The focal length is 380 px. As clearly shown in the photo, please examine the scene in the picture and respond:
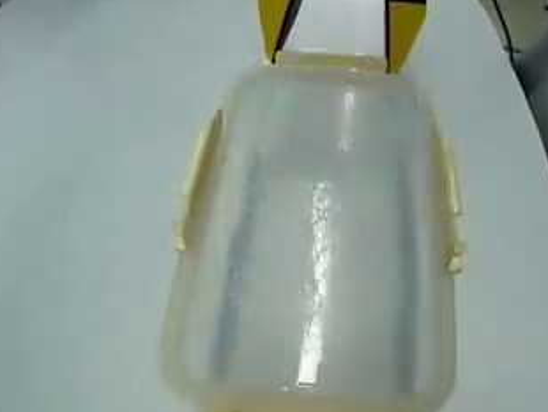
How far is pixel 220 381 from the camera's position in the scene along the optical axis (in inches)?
6.66

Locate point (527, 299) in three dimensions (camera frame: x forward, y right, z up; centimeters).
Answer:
(19.6, 16.3, -5.6)

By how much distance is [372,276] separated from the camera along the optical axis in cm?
19.1

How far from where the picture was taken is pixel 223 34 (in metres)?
0.399

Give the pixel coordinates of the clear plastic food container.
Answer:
(313, 251)

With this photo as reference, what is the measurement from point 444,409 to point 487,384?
0.106ft

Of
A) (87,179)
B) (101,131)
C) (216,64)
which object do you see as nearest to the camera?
(87,179)

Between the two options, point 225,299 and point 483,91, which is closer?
point 225,299

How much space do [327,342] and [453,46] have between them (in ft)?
1.181

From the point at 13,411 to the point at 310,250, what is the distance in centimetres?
23.5

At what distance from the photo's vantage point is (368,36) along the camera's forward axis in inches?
14.85

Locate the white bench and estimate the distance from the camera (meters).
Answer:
(27, 234), 0.267 meters

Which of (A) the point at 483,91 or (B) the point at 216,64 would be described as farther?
(B) the point at 216,64

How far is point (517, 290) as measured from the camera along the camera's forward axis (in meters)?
0.200

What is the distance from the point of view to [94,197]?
0.278 meters

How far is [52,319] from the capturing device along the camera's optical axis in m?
0.221

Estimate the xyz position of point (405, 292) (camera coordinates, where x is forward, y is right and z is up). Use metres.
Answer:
(0.185, 0.069, -0.045)

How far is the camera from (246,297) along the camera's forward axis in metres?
0.191

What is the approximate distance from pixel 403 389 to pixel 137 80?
1.211 feet
